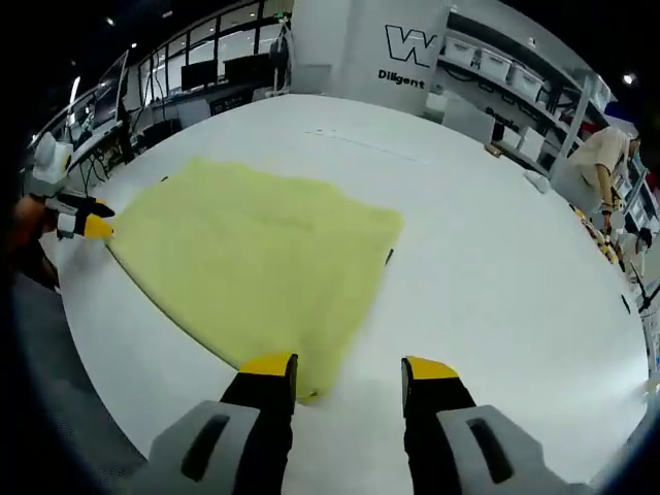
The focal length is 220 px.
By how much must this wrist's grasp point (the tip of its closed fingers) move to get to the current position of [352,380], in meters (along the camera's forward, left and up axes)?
(0.008, 0.004, -0.029)

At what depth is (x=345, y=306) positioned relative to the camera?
6.79 inches

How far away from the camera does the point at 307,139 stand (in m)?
0.397

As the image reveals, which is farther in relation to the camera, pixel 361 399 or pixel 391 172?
pixel 391 172

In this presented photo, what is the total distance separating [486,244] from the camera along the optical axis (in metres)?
0.252

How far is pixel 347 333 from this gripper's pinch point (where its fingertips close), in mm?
31

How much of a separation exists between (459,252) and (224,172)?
346 millimetres

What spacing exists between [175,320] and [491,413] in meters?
0.213

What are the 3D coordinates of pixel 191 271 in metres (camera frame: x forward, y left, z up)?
(0.170, 0.143, -0.012)

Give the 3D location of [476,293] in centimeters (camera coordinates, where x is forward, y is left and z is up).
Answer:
(19.7, -14.3, -3.7)

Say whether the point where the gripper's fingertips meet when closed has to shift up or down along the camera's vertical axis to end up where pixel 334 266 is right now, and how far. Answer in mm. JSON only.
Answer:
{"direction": "up", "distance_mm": 48}

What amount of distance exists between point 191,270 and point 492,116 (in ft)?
9.333

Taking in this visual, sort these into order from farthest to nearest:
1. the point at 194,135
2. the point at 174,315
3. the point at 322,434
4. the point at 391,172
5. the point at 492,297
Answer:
the point at 194,135, the point at 391,172, the point at 492,297, the point at 174,315, the point at 322,434

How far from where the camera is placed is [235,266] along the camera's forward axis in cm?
18.2

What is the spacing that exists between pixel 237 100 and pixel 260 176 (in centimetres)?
223.5

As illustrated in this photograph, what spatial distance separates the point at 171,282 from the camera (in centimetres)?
15.9

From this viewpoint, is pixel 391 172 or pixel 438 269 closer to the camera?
pixel 438 269

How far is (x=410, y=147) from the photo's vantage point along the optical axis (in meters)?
0.446

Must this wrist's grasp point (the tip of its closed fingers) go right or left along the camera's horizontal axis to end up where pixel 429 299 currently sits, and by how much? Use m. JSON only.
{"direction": "right", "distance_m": 0.069}

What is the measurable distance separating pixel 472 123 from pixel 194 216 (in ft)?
6.269

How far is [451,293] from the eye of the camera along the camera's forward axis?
194 millimetres

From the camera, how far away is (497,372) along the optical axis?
0.141 metres

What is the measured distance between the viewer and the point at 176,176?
0.889 ft

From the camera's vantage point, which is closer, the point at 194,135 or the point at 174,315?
the point at 174,315

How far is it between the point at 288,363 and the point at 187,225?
0.213m

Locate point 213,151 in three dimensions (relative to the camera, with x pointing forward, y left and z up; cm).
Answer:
(34.3, 25.8, 21.7)

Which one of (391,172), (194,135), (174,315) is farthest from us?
(194,135)
